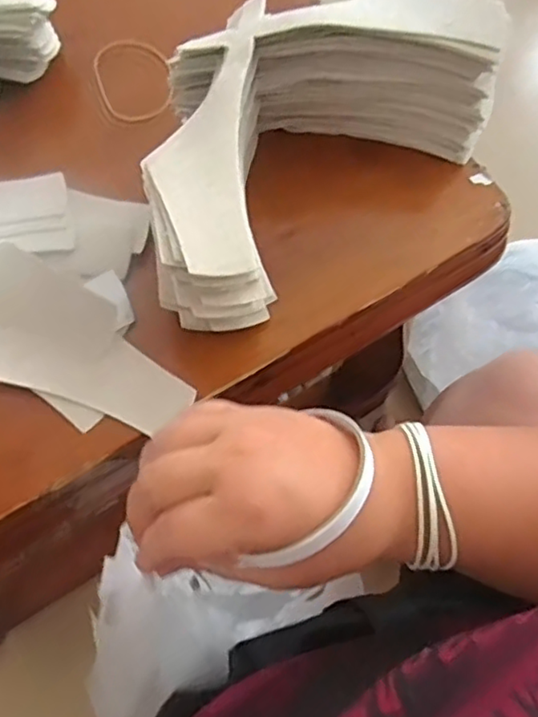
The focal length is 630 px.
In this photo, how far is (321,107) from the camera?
485 millimetres

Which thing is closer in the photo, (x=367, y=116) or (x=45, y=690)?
(x=367, y=116)

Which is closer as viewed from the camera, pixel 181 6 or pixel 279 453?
pixel 279 453

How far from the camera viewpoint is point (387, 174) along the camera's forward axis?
501 mm

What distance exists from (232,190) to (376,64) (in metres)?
0.171

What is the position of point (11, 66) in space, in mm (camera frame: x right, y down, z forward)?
(-206, -233, 490)

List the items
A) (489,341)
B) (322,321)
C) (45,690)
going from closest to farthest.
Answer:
(322,321)
(489,341)
(45,690)

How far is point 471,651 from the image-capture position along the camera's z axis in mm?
245

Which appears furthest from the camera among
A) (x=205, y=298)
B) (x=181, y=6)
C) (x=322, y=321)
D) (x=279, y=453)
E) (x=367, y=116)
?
(x=181, y=6)

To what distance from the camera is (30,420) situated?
0.401 metres

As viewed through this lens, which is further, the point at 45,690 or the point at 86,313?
the point at 45,690

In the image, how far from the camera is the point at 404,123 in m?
0.490

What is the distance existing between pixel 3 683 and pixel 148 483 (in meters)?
0.622

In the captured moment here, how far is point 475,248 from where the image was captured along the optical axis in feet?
1.583

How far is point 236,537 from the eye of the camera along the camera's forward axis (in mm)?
260

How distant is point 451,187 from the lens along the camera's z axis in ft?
1.636

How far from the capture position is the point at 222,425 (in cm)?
29.1

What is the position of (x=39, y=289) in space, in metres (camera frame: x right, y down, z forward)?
(-0.147, -0.044, 0.400)

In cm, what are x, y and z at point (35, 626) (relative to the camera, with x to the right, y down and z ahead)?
(-28.4, 32.6, 77.5)

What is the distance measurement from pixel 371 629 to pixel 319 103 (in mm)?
370

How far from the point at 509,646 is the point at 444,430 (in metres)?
0.104

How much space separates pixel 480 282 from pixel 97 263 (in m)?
0.504

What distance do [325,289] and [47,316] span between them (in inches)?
7.61
